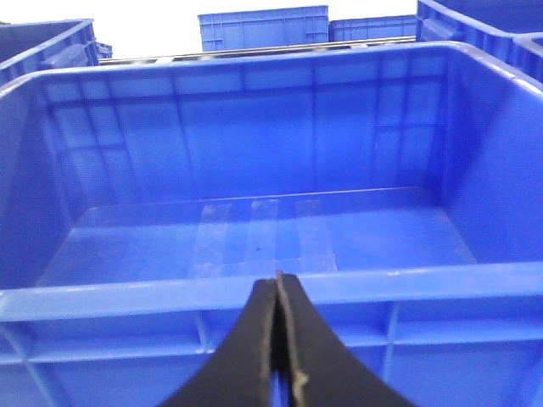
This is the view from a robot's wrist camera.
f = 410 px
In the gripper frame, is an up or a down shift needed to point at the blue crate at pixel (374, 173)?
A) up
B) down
B
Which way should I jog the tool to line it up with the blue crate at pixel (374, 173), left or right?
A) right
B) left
A
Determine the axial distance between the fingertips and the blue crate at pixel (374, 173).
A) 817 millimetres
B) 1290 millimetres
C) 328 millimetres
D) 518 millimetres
C
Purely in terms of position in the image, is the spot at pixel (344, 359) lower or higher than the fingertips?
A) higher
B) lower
B
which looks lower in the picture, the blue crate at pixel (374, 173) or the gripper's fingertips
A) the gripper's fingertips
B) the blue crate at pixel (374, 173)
A
